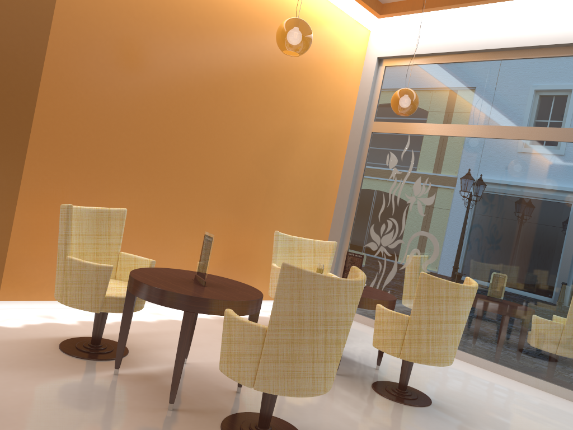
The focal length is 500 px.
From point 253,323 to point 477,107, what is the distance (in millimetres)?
4396

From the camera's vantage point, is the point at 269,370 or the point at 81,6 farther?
the point at 81,6

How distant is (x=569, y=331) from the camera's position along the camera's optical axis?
190 inches

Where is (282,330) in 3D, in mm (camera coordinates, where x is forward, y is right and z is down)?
(2439, -21, 565)

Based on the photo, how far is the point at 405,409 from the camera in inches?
143

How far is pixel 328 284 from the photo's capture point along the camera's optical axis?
244 centimetres

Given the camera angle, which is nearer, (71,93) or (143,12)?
(71,93)

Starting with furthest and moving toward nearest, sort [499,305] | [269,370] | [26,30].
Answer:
[499,305] → [26,30] → [269,370]

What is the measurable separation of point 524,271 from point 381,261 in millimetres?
1720

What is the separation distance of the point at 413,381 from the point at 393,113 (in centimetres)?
351

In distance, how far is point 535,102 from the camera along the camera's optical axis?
5319 mm

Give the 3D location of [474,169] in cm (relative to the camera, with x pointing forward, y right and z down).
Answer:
(567, 215, -52)

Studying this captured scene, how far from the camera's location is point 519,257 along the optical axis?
17.2 feet

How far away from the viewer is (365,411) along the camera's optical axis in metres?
3.44

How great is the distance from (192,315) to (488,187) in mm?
3988

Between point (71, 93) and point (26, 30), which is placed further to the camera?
point (71, 93)

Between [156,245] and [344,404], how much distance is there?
242 cm

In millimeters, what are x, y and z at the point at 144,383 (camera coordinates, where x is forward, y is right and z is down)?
(3161, -904, 1075)

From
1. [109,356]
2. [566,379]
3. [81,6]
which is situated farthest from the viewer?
[566,379]

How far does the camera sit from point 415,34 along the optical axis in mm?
6319

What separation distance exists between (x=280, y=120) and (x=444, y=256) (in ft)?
8.20

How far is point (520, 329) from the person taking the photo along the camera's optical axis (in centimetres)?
514

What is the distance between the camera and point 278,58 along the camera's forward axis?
5.67m
